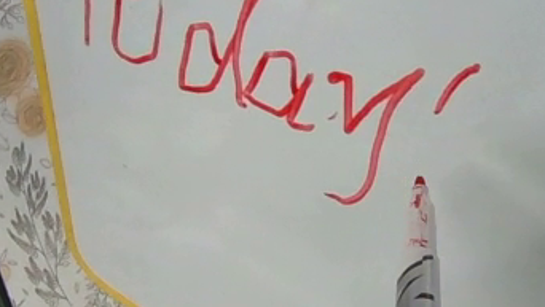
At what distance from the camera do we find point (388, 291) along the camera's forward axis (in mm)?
260

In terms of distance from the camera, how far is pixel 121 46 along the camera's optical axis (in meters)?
0.298

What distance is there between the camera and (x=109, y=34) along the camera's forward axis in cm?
30.0

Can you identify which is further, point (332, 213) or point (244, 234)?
point (244, 234)

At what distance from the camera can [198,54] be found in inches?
10.69

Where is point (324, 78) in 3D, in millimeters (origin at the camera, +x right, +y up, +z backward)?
(18, 25, -237)

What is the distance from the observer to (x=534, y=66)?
0.601 ft

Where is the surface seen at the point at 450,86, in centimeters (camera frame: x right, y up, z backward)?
(5.3, 2.0, -20.5)

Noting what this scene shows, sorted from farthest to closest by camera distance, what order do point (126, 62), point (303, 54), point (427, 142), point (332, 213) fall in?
point (126, 62), point (332, 213), point (303, 54), point (427, 142)

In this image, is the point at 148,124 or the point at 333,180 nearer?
the point at 333,180

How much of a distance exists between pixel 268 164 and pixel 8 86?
0.290 metres

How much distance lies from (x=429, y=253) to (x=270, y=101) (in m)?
0.117

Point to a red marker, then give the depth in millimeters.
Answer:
(419, 272), 150 millimeters

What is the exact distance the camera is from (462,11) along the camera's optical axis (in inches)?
7.55

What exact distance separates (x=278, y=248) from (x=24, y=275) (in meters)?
0.237

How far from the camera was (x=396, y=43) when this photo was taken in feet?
0.694

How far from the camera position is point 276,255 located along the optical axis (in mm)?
296

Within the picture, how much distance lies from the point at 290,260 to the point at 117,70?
104 mm
